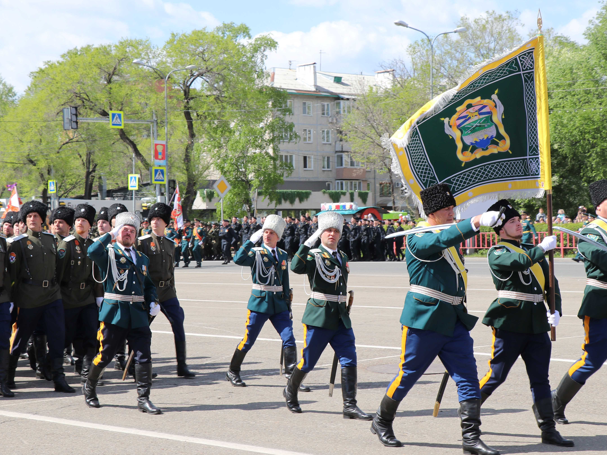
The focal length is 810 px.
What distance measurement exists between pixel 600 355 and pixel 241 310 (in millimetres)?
9755

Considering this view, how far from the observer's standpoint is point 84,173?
189ft

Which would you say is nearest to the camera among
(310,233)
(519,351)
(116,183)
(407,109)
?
(519,351)

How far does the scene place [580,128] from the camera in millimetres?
43865

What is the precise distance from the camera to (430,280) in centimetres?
586

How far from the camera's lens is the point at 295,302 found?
1626cm

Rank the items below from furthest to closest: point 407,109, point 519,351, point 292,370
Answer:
point 407,109, point 292,370, point 519,351

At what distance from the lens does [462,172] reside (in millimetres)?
6926

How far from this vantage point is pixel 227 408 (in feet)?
24.7

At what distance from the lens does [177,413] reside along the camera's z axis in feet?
24.1

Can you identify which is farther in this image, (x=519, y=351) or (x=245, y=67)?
(x=245, y=67)

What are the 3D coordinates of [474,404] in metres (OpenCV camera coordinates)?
(1.22, 1.26, 5.77)

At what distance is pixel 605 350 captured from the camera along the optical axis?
20.8 feet

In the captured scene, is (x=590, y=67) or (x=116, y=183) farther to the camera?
(x=116, y=183)

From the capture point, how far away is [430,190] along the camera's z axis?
5942 mm

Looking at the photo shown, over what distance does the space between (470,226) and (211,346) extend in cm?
661

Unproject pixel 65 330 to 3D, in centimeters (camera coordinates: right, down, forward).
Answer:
(-273, 118, 927)

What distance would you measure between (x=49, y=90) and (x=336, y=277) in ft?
156

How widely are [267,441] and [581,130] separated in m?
41.4

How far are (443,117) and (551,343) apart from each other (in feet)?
7.05

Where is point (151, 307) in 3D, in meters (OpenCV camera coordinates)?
(-1.46, 0.76, 7.74)

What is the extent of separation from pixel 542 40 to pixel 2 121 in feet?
183
